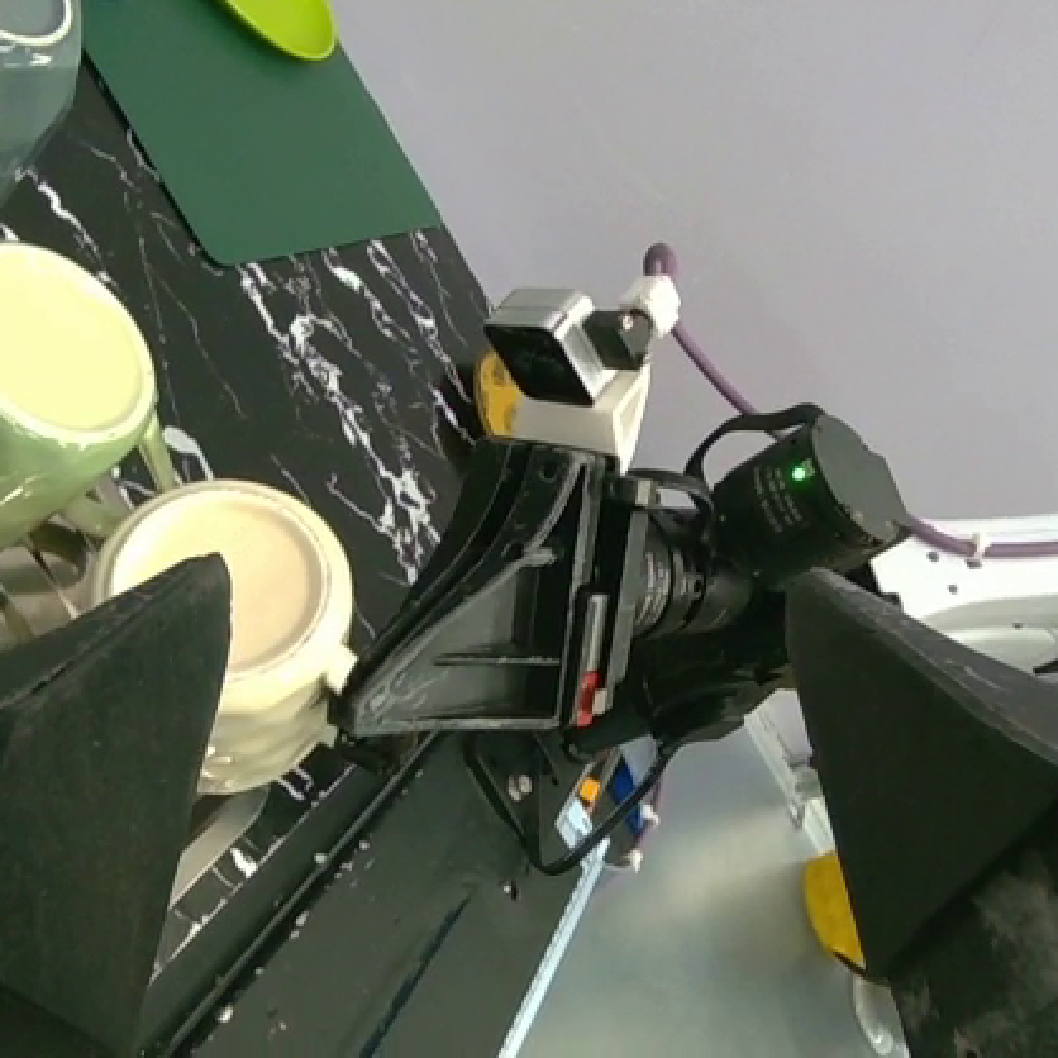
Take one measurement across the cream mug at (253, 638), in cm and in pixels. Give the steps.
True size ≈ 9.9 cm
Opposite edges: (167, 493), (316, 743)
Size in pixels = √((316 − 167)² + (743 − 493)²) = 291 px
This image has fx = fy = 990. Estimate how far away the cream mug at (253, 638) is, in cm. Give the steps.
Depth = focal length × true size / size in pixels = 990 × 9.9 / 291 = 33.7 cm
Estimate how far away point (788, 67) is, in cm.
74.2
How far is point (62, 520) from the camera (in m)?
0.388
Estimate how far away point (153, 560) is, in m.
0.307
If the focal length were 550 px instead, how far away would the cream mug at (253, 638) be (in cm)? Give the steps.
Depth = focal length × true size / size in pixels = 550 × 9.9 / 291 = 18.7 cm
